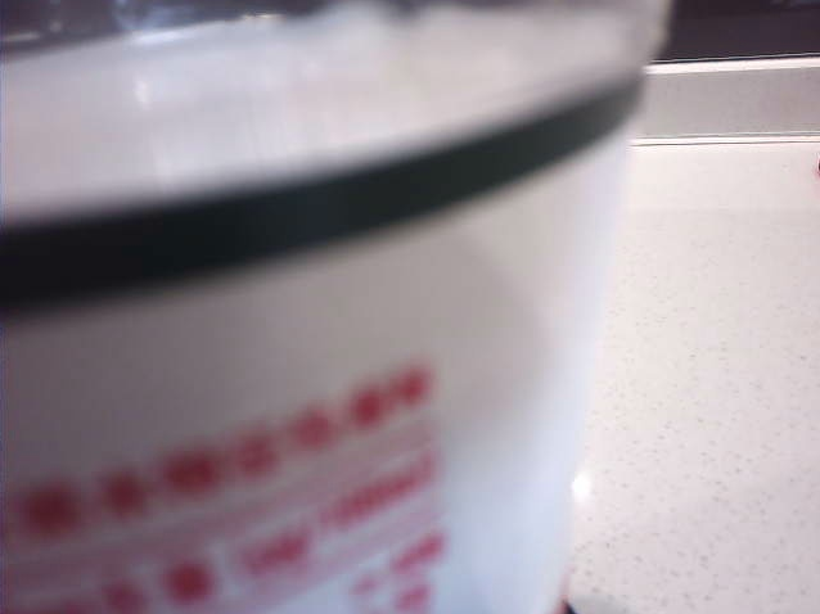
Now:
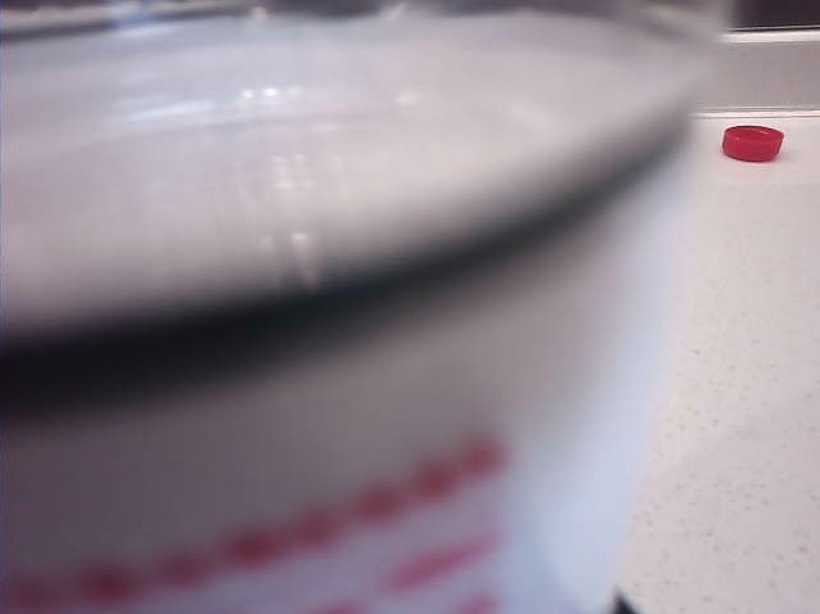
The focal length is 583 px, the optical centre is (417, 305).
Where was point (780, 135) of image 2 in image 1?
out of view
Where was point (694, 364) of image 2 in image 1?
[801, 371]
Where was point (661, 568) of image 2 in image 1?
[775, 553]
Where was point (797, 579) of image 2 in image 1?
out of view
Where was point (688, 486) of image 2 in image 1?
[800, 481]
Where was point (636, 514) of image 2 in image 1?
[748, 504]
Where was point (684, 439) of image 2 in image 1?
[794, 439]
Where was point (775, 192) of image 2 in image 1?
out of view
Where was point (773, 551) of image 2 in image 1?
out of view
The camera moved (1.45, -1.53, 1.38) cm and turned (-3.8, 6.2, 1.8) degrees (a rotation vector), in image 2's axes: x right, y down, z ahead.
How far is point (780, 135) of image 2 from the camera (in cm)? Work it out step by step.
Same point in image 1: out of view, so can't triangulate
Depth by eye ≈ 35.4 cm
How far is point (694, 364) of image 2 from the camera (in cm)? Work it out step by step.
Same point in image 1: (801, 371)
Lens distortion: small
With the camera's turn undone = (801, 371) rotated by (3.8, -6.2, -1.8) degrees = (716, 319)
Shift in y = 319 - 364 = -45 px
Pixels from centre = 319 - 305 = 14 px
Depth = (focal length × move down - pixels from centre × move ahead) / shift = (583 × (-1.53) - 14 × 1.38) / (-45) = (-891.99 - 19.32) / (-45) = -911.31 / (-45) = 20.3 cm
